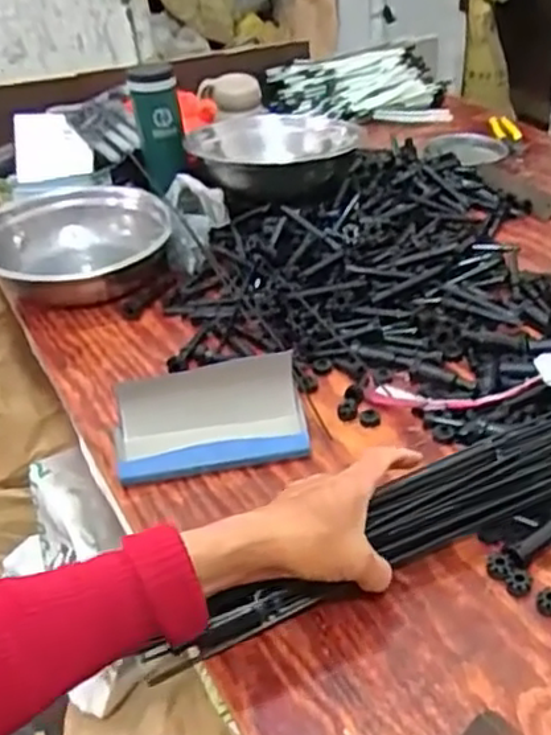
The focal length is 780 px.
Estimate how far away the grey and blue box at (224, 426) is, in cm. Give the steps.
Edge pixels: (115, 436), (302, 404)
Actual span ~ 16.5 cm
Span in the image = sqrt((302 - 115)**2 + (436 - 404)**2) = 190 px
Depth = focal length * actual span / span in the image = 780 * 16.5 / 190 = 67.7 cm
